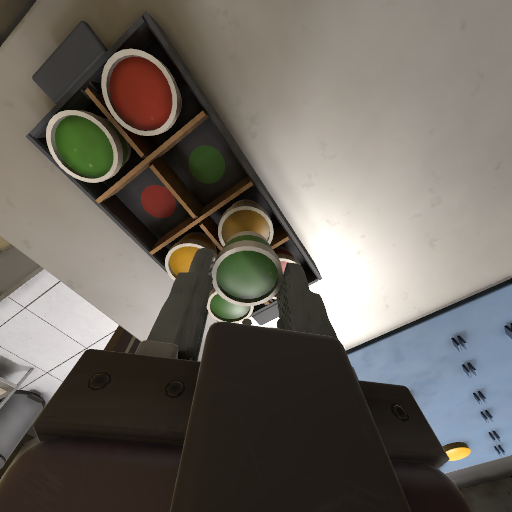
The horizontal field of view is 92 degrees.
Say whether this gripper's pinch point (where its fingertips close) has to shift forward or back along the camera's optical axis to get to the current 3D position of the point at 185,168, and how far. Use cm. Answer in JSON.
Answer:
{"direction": "forward", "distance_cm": 4.7}

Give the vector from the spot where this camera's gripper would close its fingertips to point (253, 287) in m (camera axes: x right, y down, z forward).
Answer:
(0.004, 0.009, 0.002)

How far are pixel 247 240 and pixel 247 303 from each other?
0.043m

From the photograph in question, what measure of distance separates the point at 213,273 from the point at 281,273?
4.2cm

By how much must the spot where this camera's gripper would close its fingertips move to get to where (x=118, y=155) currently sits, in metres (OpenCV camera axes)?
(-0.088, -0.080, 0.010)

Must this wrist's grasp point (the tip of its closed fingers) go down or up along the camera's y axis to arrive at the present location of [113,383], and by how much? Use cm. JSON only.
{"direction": "down", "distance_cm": 1.9}

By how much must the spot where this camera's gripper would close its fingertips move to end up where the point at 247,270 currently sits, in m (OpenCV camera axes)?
(0.000, -0.003, -0.004)

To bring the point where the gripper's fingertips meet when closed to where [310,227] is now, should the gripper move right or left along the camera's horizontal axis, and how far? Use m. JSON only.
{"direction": "right", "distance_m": 0.059}

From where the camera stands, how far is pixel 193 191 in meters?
0.214

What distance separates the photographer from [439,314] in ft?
0.967

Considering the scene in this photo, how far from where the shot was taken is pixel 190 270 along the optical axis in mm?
125

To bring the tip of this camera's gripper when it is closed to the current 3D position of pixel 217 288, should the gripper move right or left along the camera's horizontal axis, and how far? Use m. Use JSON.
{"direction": "left", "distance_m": 0.019}

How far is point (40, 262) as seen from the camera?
252 millimetres

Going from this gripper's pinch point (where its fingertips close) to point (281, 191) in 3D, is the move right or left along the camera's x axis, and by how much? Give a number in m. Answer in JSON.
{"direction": "right", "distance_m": 0.029}

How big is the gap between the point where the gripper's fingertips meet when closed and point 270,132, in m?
0.121

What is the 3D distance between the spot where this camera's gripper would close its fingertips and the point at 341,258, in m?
0.141

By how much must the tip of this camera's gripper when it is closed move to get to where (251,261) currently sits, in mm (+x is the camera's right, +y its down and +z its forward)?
(3, -8, -7)

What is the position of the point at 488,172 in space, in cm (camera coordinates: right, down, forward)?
(20.8, -7.5, 22.1)

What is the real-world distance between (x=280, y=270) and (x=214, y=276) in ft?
0.133

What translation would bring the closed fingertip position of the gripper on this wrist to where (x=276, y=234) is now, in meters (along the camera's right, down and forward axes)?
(0.024, -0.031, 0.066)
